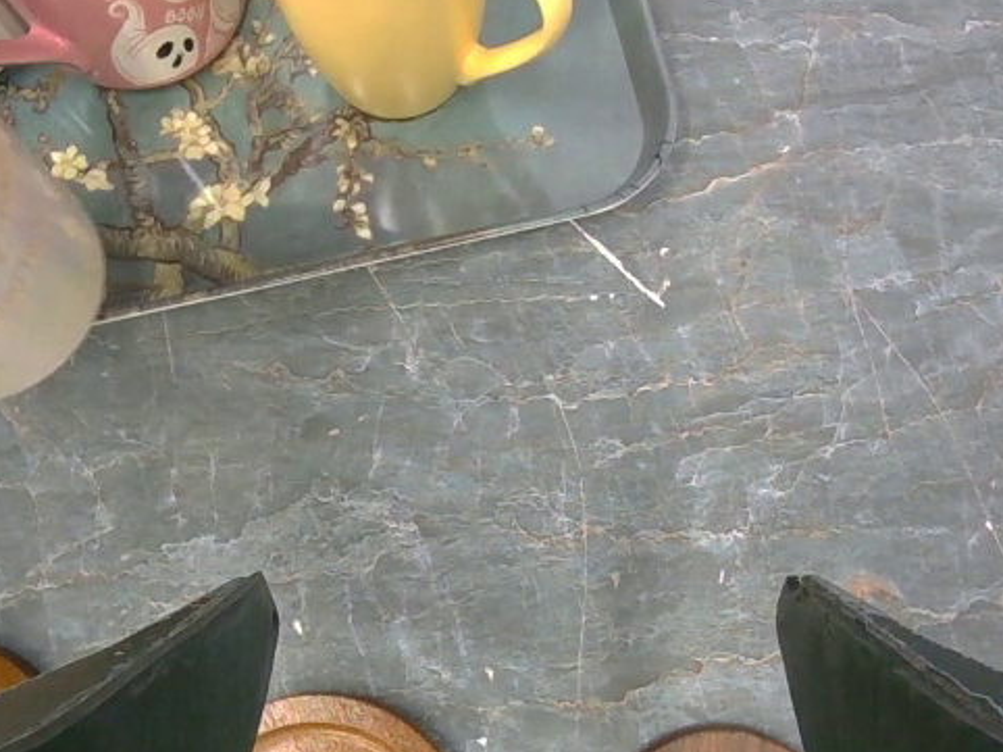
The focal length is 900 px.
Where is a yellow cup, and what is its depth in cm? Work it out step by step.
Position in the image: (392, 40)
Endpoints: (306, 54), (544, 54)
Apparent span = 544 - 306 = 238 px
Physical span ≈ 8.9 cm
Depth = focal length × physical span / apparent span = 900 × 8.9 / 238 = 33.7 cm
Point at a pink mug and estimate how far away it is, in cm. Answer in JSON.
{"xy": [142, 36], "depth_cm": 33.9}
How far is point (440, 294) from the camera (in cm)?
35.7
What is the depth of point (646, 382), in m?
0.350
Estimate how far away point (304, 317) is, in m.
0.355
